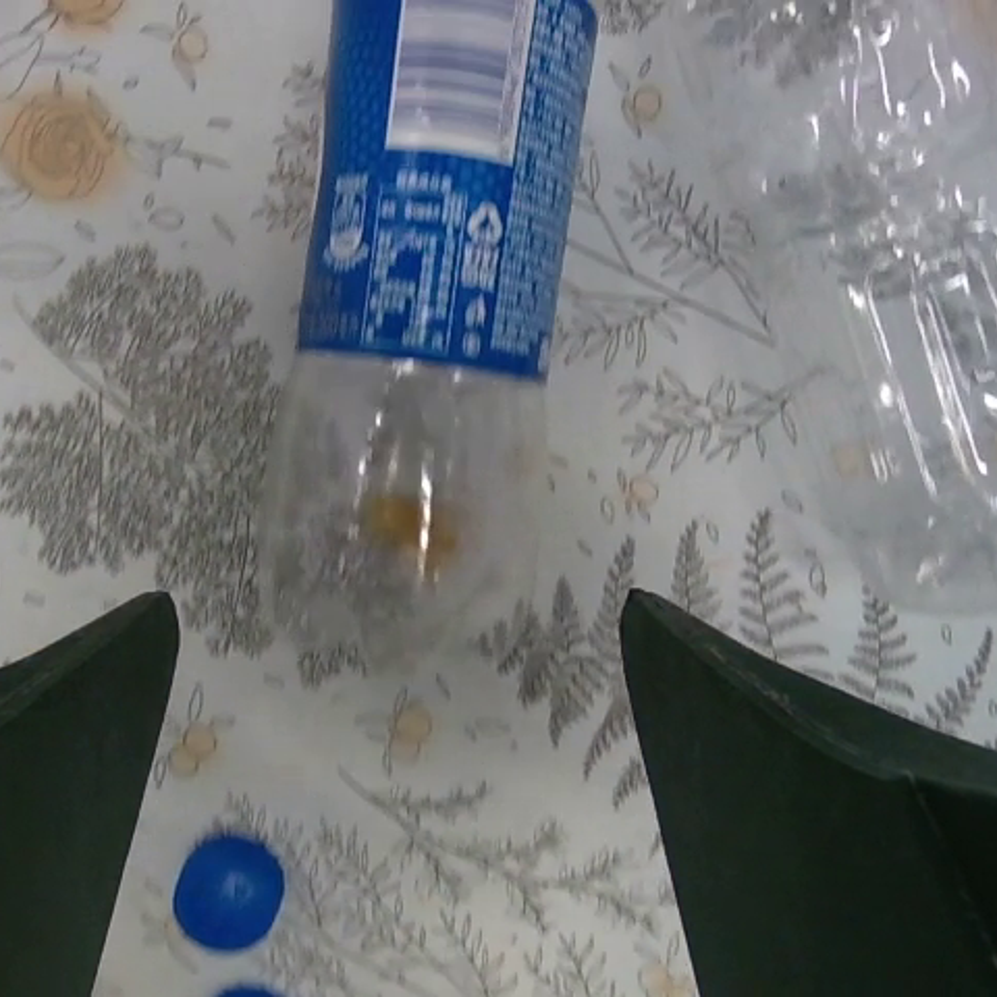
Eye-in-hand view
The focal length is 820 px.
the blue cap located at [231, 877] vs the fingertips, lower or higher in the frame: Lower
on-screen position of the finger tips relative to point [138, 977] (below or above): Above
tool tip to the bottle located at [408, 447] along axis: 3 inches
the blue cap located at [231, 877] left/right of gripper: Left
